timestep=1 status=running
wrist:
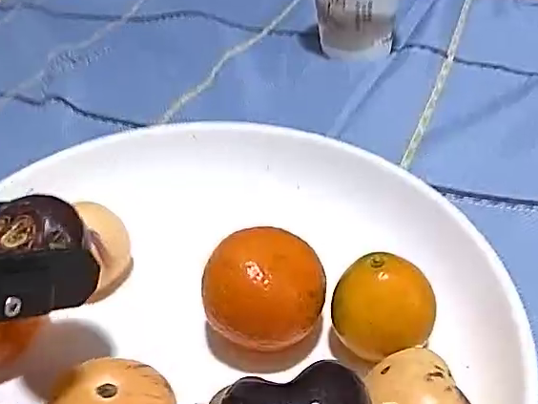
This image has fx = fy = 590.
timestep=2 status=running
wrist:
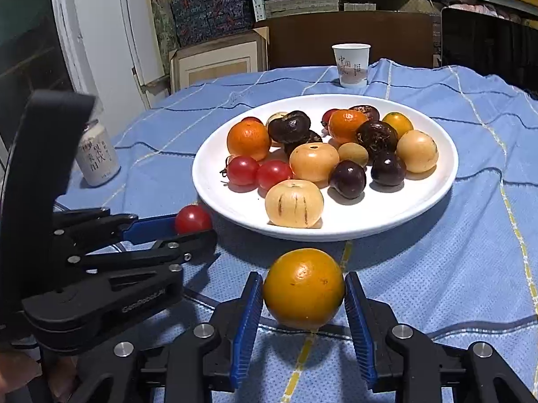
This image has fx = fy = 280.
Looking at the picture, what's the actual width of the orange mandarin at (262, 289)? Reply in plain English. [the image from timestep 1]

I'd say 1.8 in.

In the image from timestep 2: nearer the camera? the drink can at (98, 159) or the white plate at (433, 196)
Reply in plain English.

The white plate is closest.

